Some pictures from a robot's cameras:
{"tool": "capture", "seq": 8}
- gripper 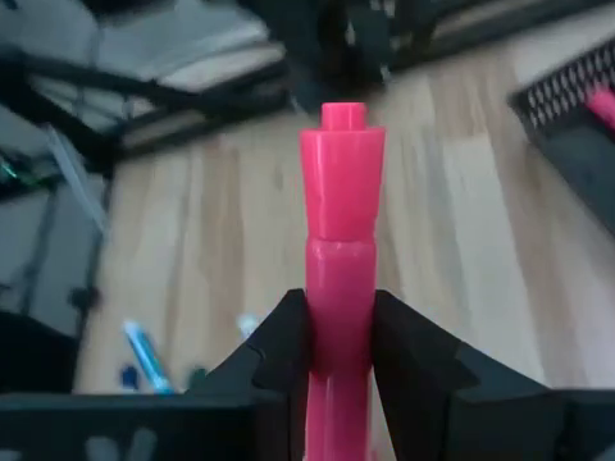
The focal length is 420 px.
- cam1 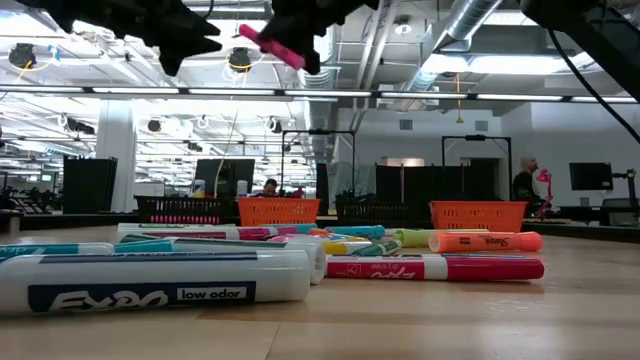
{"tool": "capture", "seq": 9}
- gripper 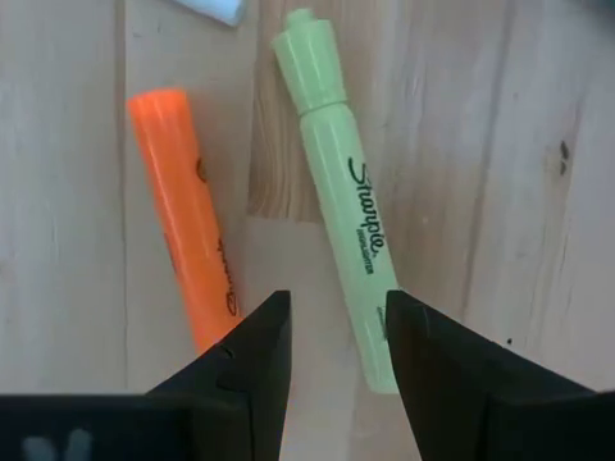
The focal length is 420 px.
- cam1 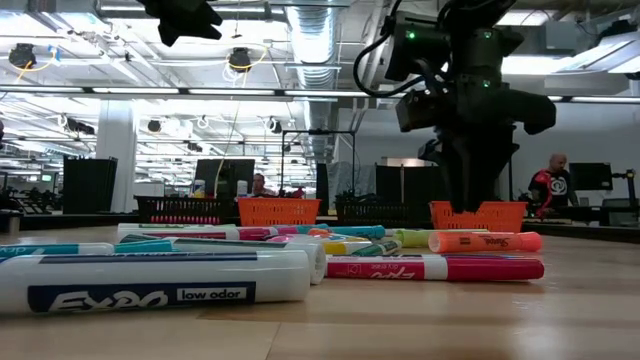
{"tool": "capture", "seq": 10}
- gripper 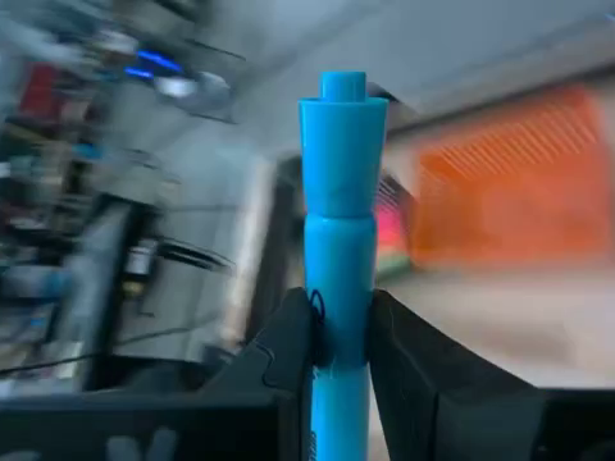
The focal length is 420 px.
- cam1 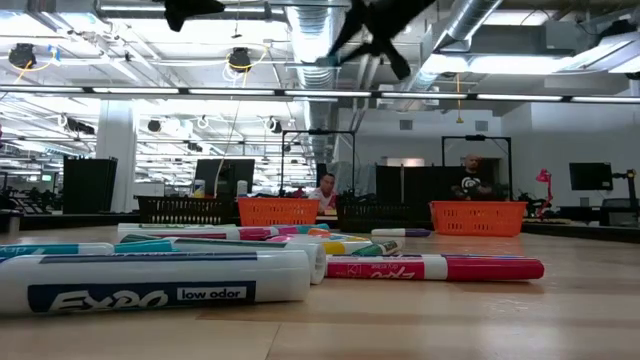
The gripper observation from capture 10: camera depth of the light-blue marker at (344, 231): 85 millimeters.
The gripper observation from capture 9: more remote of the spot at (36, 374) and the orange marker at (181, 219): The spot at (36, 374).
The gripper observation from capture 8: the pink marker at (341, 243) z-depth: 88 millimeters.
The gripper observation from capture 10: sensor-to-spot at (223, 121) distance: 3260 millimeters.
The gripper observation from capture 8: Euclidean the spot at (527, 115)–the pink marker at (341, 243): 333 millimeters.
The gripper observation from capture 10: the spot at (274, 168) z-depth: 679 millimeters.
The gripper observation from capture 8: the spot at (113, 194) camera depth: 594 millimeters.
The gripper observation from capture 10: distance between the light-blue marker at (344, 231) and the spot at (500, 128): 309 millimeters.
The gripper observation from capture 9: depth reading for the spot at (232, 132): 139 millimeters.
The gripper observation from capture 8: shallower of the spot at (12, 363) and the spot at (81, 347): The spot at (81, 347).
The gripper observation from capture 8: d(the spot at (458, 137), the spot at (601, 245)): 153 millimeters.
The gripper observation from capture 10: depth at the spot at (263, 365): 67 millimeters.
